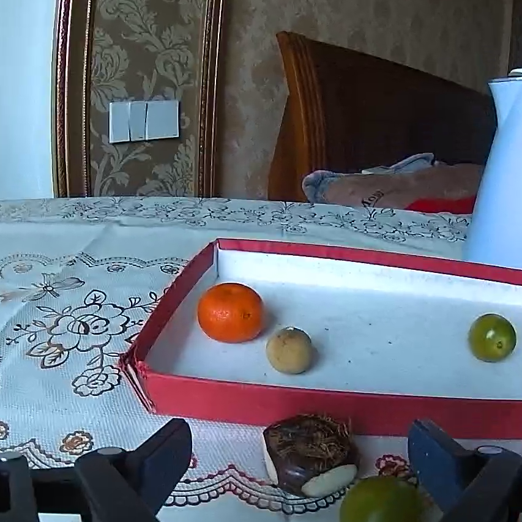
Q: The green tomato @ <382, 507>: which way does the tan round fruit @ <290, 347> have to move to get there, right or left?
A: right
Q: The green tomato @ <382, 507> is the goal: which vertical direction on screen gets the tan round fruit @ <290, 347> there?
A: down
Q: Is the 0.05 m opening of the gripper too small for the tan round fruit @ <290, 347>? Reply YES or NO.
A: NO
